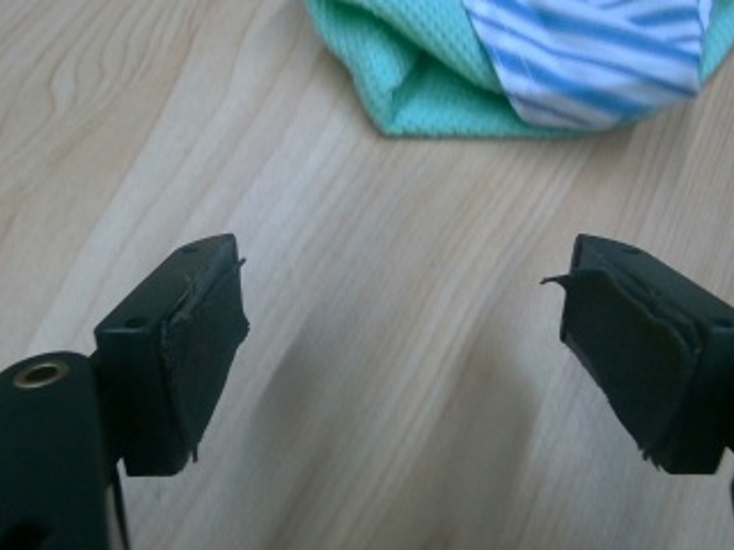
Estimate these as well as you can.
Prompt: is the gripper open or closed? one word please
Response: open

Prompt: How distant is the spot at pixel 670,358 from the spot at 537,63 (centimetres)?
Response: I'd say 8.9 centimeters.

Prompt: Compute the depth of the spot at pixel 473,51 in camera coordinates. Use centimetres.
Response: About 13.1 centimeters.

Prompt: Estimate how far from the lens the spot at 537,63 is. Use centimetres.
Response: I'd estimate 12.9 centimeters.

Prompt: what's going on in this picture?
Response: a black gripper is held open over a light wood-grain surface, with some green fabric and blue and white striped fabric at the top.

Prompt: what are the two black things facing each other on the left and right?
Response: gripper fingers

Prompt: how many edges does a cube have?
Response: twelve edges

